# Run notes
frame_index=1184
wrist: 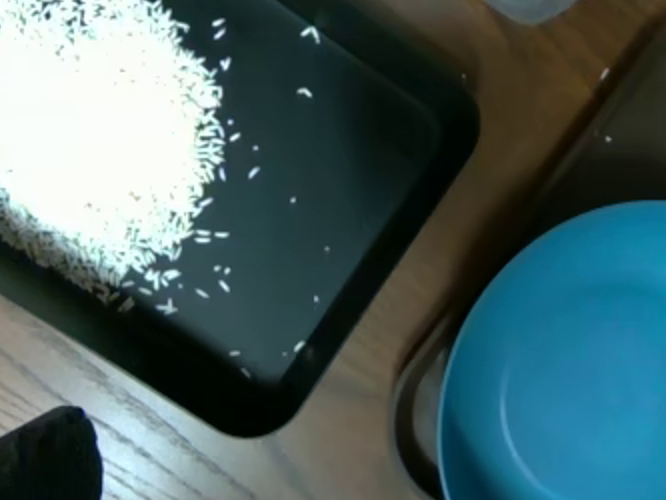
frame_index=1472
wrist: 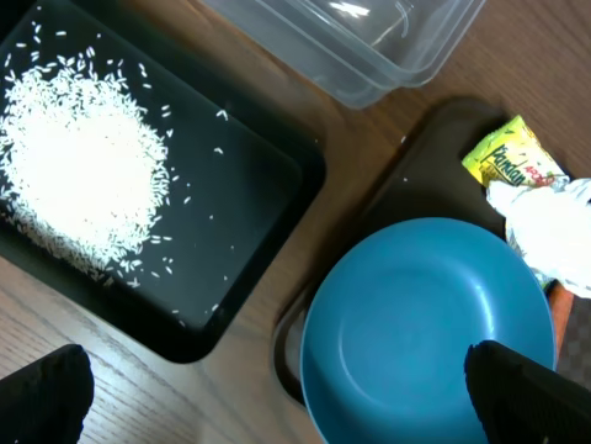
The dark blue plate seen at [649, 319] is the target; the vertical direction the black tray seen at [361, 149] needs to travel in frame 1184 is down.
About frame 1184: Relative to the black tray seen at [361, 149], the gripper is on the right.
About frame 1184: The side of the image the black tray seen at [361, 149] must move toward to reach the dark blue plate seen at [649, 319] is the right.
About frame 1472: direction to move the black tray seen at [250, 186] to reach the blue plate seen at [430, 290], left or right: right
